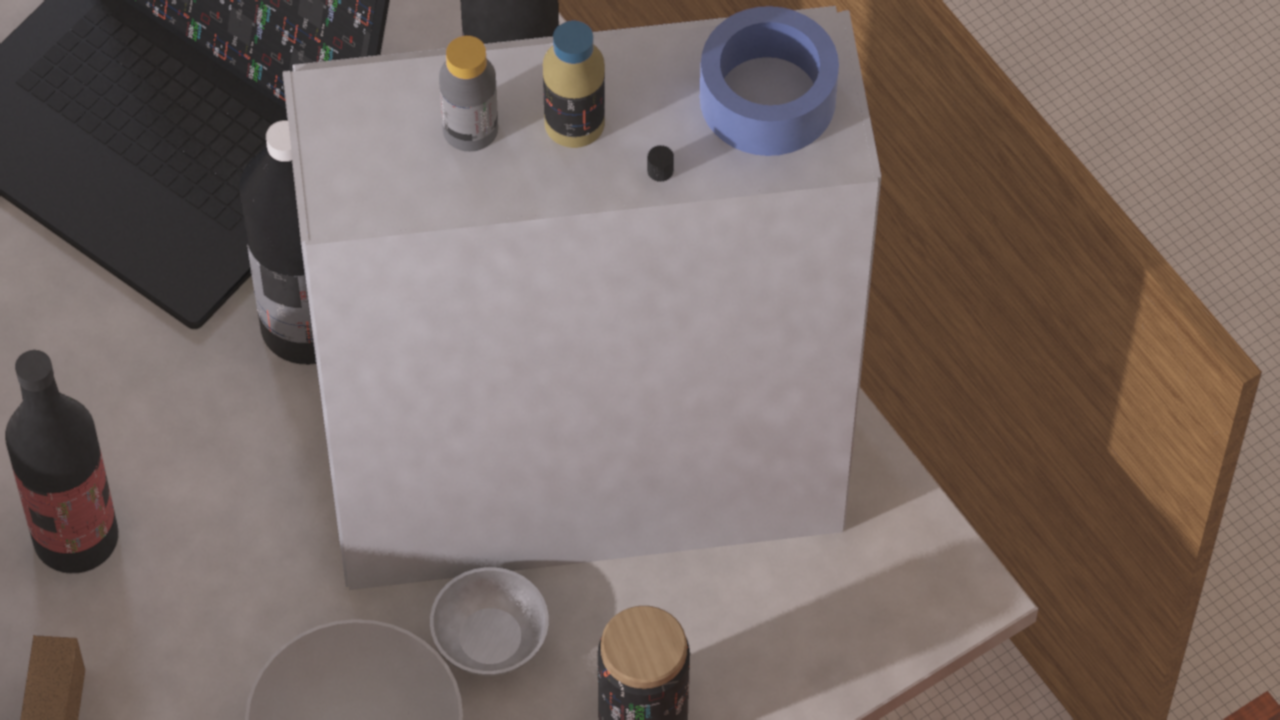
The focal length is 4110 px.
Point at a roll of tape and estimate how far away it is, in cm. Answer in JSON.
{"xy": [770, 42], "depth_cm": 316.1}
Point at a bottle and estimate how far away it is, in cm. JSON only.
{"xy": [468, 95], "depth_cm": 307.1}
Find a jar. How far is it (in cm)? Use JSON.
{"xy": [643, 667], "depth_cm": 339.1}
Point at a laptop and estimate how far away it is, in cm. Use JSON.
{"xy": [158, 127], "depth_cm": 381.7}
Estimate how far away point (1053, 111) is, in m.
4.58
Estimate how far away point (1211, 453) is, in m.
3.56
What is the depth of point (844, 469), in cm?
352.2
